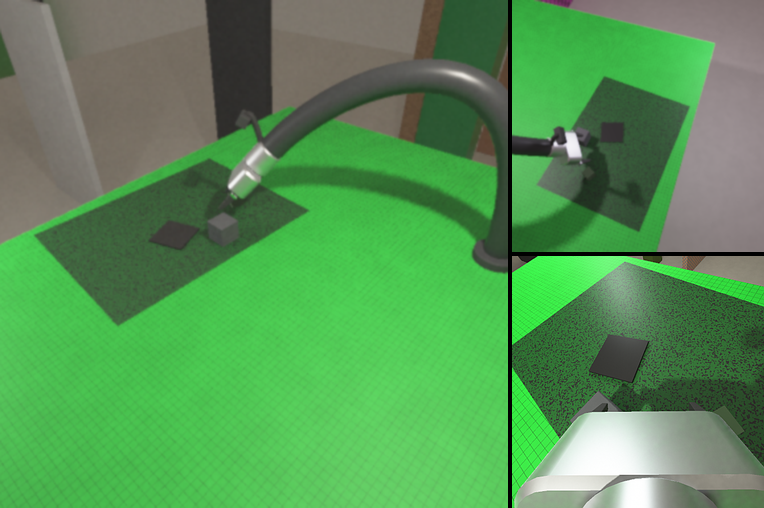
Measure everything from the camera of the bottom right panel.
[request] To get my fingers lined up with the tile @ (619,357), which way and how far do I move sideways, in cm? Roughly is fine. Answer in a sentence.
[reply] Seen from the wrist camera, the tile @ (619,357) is offset from the fingertips by 5 cm left.
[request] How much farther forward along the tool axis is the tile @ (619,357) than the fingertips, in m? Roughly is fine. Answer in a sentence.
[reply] Moving straight along its axis, the tool tip reaches the level of the tile @ (619,357) after 0.11 m.
